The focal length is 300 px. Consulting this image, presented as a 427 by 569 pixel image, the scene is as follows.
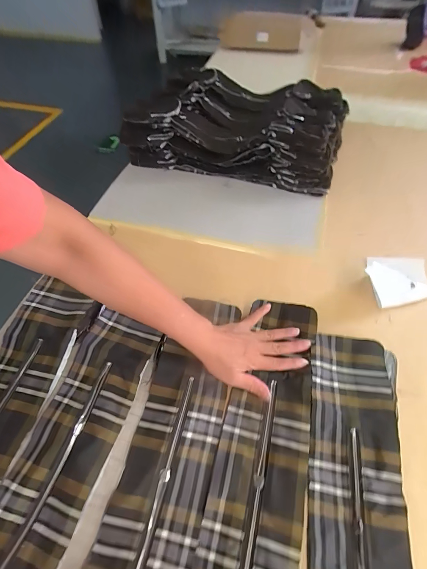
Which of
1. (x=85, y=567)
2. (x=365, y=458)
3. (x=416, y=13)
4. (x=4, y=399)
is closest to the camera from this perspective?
(x=85, y=567)

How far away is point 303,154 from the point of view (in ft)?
2.270

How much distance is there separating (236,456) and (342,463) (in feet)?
0.467

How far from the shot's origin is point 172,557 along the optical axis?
1.147ft

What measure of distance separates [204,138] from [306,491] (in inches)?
29.14

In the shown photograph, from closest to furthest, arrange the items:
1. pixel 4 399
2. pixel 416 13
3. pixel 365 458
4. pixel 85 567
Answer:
1. pixel 85 567
2. pixel 365 458
3. pixel 4 399
4. pixel 416 13

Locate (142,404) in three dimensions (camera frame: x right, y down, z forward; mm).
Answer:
(-106, 179, 448)

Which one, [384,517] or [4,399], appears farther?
[4,399]

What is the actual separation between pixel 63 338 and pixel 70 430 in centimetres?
14.2

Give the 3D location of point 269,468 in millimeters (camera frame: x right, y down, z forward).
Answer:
(73, 242, 391)

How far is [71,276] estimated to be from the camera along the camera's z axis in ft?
1.167

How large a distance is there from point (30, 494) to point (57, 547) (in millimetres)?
72

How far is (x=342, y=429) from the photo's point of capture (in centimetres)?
41.7

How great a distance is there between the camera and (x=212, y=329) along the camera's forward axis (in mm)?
438

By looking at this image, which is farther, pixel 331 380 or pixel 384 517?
pixel 331 380

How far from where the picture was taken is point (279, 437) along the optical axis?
414mm

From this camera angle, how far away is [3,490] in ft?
1.245

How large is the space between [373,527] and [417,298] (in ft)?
1.234

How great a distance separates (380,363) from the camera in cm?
46.5

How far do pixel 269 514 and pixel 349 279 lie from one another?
41.4 centimetres

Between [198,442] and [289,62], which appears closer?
[198,442]

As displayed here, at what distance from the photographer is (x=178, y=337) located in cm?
41.6

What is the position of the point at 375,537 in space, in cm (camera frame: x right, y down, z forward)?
(19.1, 29.7, 35.1)
